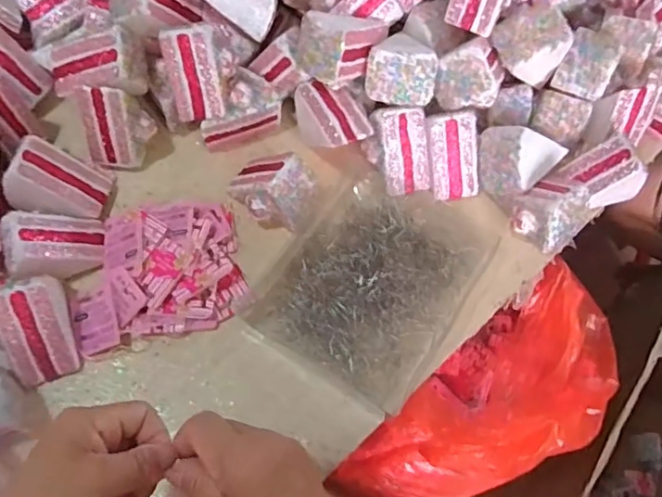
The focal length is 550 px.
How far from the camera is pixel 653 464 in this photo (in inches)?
53.58

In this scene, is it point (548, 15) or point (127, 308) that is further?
point (548, 15)

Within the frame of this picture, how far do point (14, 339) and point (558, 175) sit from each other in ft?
1.886

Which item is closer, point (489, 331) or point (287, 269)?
point (287, 269)

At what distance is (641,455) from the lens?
1385 mm

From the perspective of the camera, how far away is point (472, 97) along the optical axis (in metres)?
0.568

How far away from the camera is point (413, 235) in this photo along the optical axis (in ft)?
1.912

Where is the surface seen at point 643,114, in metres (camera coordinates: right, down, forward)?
(0.349, -0.150, 0.620)

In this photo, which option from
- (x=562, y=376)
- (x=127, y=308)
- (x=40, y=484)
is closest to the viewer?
(x=40, y=484)

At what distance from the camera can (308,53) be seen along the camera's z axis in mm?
549

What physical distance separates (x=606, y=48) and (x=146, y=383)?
0.582 meters

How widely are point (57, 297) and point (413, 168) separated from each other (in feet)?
1.239

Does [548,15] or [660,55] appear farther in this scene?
[660,55]

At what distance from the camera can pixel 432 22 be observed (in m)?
0.603

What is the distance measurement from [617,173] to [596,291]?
3.436 feet

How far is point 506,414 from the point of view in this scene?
0.607 m

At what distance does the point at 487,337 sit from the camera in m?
0.724

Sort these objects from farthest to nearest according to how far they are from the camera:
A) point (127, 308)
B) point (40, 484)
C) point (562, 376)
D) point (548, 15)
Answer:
point (562, 376) → point (548, 15) → point (127, 308) → point (40, 484)

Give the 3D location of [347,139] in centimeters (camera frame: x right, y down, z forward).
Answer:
(1.6, -10.9, 55.6)

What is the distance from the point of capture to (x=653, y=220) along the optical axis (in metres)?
1.009

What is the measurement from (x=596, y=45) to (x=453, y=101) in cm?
16.9

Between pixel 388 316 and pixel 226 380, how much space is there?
16.6cm

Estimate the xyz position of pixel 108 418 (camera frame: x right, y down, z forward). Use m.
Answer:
(-0.130, 0.099, 0.324)
